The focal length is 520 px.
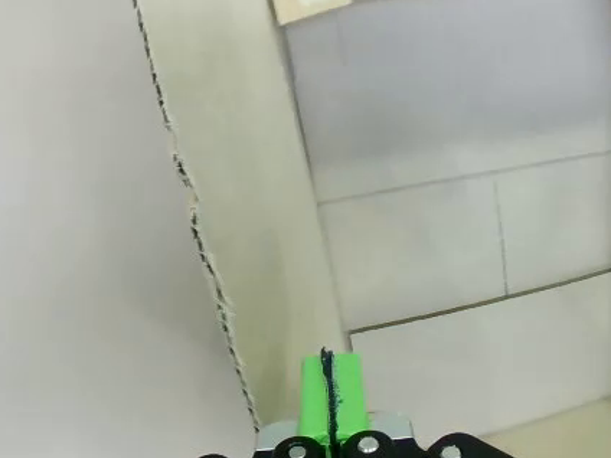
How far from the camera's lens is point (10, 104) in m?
0.332

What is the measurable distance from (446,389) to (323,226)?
16.2cm

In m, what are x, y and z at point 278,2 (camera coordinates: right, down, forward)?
(-0.011, -0.102, 0.219)

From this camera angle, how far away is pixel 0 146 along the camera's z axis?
13.39 inches

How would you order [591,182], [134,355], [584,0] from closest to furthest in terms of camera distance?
[584,0] < [591,182] < [134,355]

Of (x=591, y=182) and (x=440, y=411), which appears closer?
(x=591, y=182)

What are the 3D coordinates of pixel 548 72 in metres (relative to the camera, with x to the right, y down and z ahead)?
(0.168, -0.107, 0.323)

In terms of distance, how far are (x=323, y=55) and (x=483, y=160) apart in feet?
0.420

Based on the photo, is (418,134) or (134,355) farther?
(134,355)

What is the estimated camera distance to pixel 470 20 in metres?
0.316

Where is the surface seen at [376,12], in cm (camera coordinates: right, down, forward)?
(4.7, -14.0, 31.6)

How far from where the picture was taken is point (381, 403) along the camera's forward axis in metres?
0.385

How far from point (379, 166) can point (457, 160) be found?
2.10 inches

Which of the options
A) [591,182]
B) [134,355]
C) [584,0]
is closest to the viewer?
[584,0]

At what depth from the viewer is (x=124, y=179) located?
1.134 feet

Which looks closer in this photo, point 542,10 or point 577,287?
point 542,10

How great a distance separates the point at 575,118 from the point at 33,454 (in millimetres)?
538

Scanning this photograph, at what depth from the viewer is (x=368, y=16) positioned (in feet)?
1.040

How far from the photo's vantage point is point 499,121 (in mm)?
333

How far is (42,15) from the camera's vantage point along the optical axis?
1.036ft

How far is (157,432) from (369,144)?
0.285 m

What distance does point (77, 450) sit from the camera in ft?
1.341

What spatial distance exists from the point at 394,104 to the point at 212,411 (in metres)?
0.268
